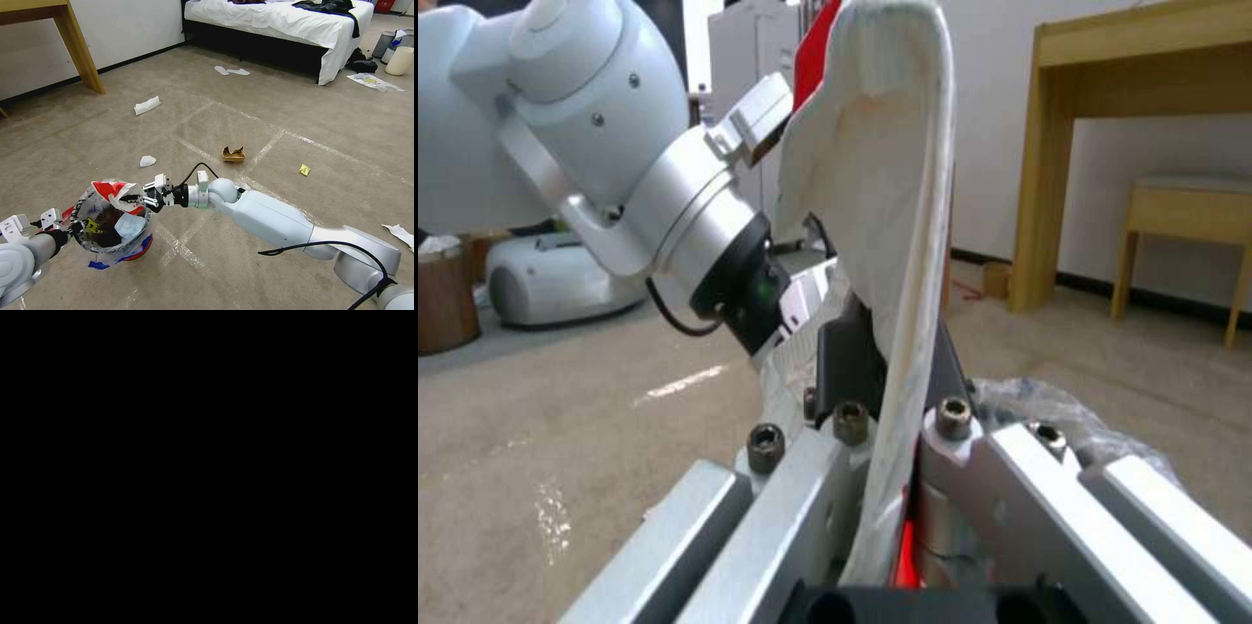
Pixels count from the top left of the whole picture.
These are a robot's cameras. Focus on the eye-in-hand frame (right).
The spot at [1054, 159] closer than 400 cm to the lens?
yes
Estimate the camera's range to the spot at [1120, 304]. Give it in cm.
158.6 cm
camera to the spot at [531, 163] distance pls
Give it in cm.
24.9 cm
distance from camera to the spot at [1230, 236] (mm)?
1332 mm
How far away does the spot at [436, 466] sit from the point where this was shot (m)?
0.909 m
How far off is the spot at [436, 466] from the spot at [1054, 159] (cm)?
202.1 cm
